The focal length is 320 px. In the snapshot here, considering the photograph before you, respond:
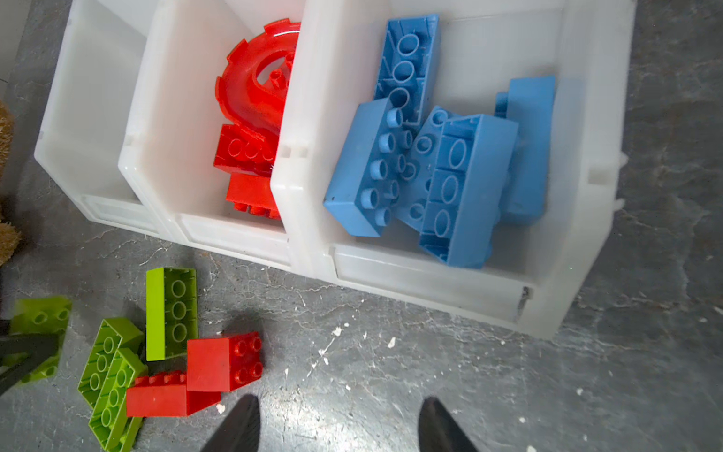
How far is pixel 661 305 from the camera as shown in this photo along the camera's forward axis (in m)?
0.156

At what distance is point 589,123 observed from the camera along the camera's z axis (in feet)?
0.355

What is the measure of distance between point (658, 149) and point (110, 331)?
39.9cm

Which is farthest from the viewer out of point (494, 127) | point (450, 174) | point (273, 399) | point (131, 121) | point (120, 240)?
point (120, 240)

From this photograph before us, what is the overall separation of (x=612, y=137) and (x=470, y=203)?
0.170ft

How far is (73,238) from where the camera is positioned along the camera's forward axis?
0.327 meters

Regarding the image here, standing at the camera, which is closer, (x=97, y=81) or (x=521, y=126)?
(x=521, y=126)

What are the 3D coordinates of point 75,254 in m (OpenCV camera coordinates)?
(-0.307, 0.028, 0.322)

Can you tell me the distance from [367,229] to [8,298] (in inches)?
18.88

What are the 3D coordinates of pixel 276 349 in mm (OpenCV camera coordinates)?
(-62, 83, 222)

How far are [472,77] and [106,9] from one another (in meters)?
0.293

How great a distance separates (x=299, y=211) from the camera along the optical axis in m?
0.152

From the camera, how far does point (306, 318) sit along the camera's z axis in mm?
218

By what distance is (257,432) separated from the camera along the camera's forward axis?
90mm

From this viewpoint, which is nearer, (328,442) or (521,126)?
(521,126)

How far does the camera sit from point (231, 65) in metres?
0.227

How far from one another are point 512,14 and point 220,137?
0.679ft

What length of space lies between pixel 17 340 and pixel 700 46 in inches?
18.26

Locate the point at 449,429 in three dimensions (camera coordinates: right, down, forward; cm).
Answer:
(2.1, 4.7, 7.8)

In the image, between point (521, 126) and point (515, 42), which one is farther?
point (515, 42)

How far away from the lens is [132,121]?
18.8 centimetres

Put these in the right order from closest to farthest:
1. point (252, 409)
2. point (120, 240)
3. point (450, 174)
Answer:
point (252, 409) → point (450, 174) → point (120, 240)

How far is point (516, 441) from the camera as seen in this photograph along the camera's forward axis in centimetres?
16.7
